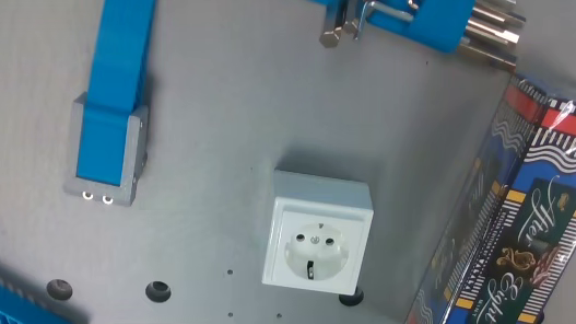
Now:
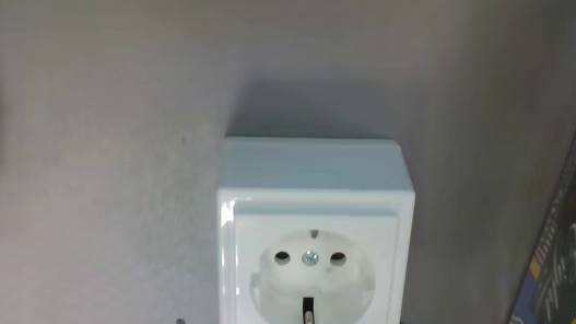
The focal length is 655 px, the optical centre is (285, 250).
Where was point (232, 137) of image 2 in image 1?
[278, 170]
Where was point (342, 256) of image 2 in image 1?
[332, 241]
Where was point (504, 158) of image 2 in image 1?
[422, 199]
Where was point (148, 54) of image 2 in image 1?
[242, 122]
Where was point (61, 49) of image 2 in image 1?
[197, 114]
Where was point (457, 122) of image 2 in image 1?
[399, 177]
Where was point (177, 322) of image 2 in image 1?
[228, 271]
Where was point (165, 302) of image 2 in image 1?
[224, 259]
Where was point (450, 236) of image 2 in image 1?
[390, 239]
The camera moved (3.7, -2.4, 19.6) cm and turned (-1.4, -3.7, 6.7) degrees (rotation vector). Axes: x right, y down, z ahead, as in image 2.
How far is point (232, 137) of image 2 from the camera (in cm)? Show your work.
Same point in image 1: (278, 170)
Lens distortion: small
With the camera's turn undone = (278, 170) rotated by (1.4, 3.7, -6.7) degrees = (310, 153)
Disparity in x = 310 - 232 = 78 px
Pixels from centre = 310 - 285 = 25 px
Depth = (focal length · move right - pixels from centre · move ahead) / disparity = (655 · 3.7 - 25 · 19.6) / 78 = (2423.5 - 490) / 78 = 1933.5 / 78 = 24.8 cm
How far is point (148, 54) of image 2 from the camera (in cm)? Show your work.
Same point in image 1: (242, 122)
Lens distortion: small
With the camera's turn undone = (242, 122) rotated by (1.4, 3.7, -6.7) degrees = (269, 109)
Disparity in x = 269 - 148 = 121 px
Pixels from centre = 269 - 285 = -16 px
Depth = (focal length · move right - pixels from centre · move ahead) / disparity = (655 · 3.7 - (-16) · 19.6) / 121 = (2423.5 - (-313.6)) / 121 = 2737.1 / 121 = 22.6 cm
